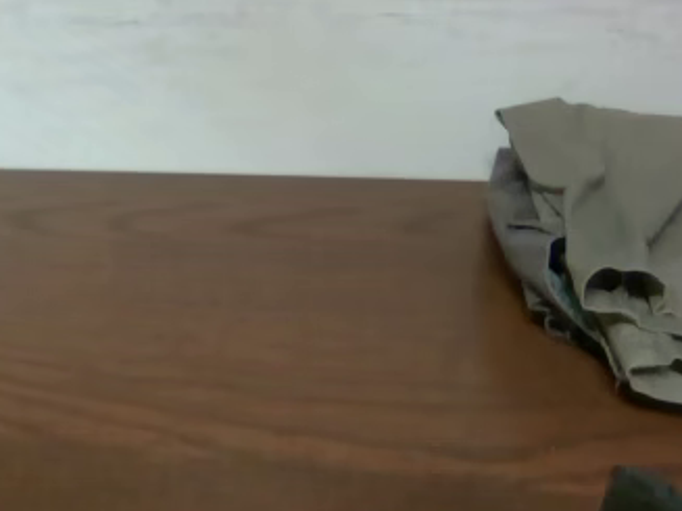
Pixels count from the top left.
Taking depth into account, the spot at 330,474 and the spot at 497,428 are 9.0 centimetres apart.
Depth comparison of the spot at 220,207 and the spot at 172,393: the farther is the spot at 220,207.
The distance separating the spot at 320,113 and the spot at 172,393 is roughly 31.9 centimetres.
distance from the spot at 220,207 to the spot at 3,405 is roughly 26.5 centimetres
In terms of distance to the camera, between the spot at 320,113 and the spot at 3,405 the larger belongs to the spot at 320,113.
Seen from the camera, the spot at 165,217 lies at a depth of 55.5 centimetres.
